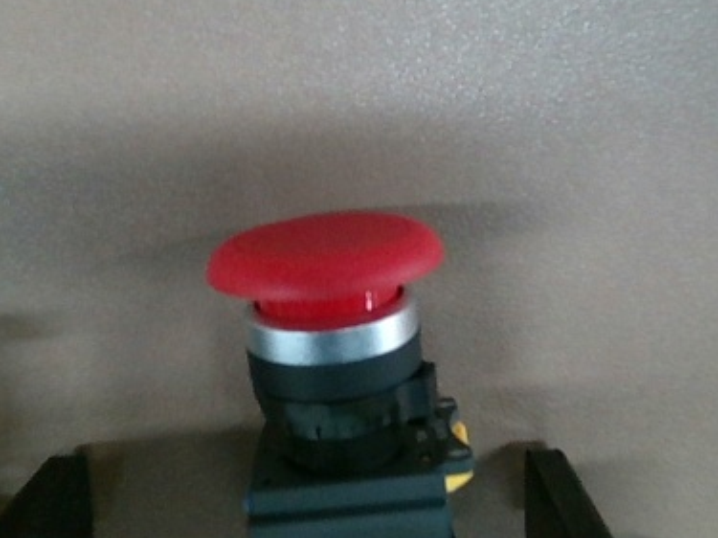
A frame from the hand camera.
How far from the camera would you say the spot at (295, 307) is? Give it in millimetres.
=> 122 millimetres
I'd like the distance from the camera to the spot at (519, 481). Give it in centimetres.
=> 15 centimetres
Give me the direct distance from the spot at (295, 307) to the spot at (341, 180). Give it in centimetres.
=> 3 centimetres
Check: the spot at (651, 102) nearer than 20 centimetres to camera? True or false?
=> true
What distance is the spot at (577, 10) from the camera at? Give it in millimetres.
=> 134 millimetres
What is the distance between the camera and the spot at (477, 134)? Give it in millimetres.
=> 139 millimetres
